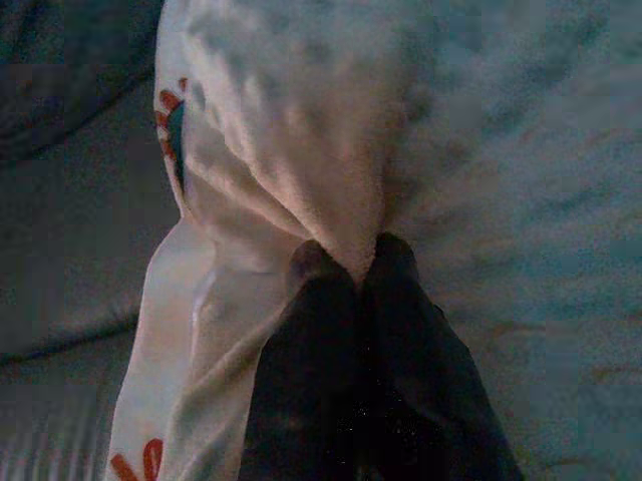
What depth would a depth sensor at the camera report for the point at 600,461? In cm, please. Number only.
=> 7.4
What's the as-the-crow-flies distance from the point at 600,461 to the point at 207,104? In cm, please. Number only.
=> 13.0
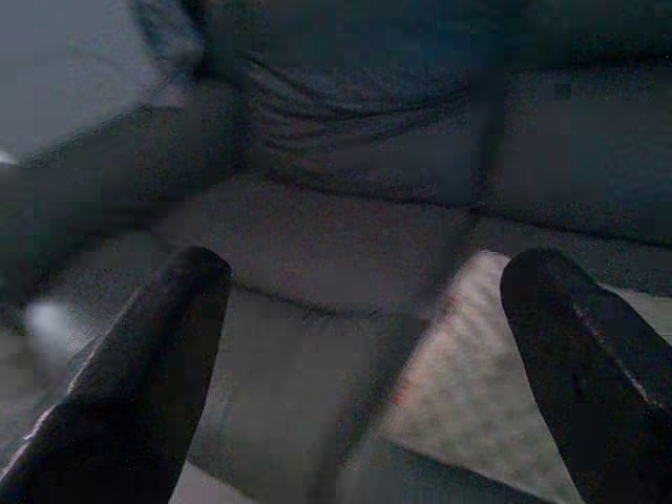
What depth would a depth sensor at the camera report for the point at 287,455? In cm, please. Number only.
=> 43.0
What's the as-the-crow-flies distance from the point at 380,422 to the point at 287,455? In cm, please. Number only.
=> 10.0
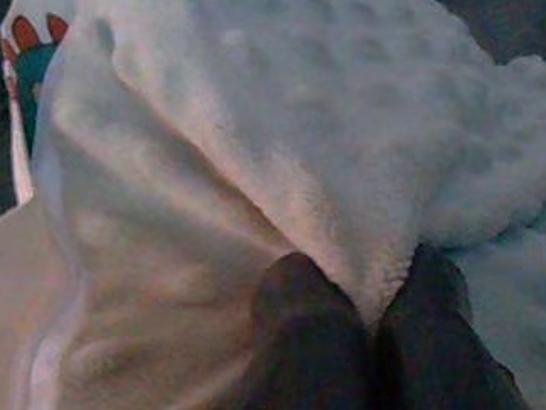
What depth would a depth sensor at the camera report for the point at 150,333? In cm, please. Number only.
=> 10.1
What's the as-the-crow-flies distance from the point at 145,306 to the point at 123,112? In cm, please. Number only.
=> 3.8
